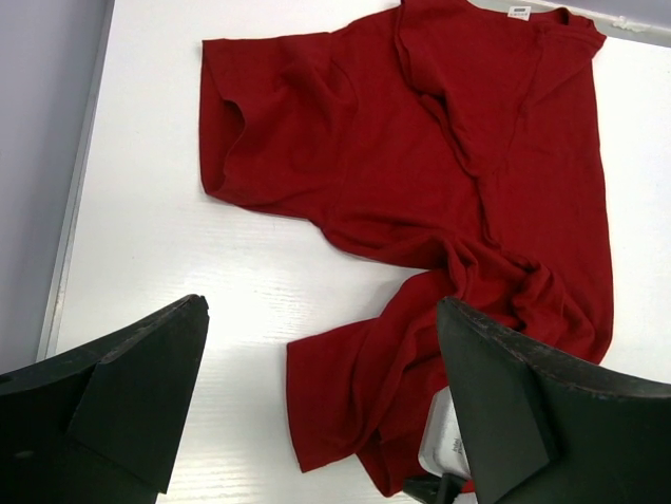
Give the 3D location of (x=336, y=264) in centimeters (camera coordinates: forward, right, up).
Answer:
(38.5, 0.1, -1.2)

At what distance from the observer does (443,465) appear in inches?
7.02

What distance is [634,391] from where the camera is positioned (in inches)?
2.38

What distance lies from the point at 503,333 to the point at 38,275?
375 mm

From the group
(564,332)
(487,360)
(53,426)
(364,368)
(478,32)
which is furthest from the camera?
(478,32)

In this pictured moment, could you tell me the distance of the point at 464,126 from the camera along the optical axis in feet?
1.387

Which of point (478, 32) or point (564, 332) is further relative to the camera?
point (478, 32)

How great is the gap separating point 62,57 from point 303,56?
213 millimetres

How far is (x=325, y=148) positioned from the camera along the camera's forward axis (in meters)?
0.391

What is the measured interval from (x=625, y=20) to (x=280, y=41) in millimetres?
443

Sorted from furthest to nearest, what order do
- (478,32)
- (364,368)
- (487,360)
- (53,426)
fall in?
(478,32) > (364,368) > (487,360) > (53,426)

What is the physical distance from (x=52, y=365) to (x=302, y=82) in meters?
0.355

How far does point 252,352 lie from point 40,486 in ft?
0.956

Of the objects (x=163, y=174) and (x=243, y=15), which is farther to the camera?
(x=243, y=15)

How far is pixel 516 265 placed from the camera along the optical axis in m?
0.388

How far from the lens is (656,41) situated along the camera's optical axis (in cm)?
52.5

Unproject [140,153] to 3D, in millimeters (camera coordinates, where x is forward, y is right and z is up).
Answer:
(376, -177, 89)

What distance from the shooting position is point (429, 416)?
0.666ft

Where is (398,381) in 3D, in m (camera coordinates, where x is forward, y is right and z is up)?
(0.323, 0.050, -0.102)

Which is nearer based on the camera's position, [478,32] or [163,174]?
[163,174]

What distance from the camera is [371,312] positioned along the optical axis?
381mm

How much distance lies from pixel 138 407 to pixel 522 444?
8.7cm

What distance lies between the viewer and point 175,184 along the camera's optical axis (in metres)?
0.375
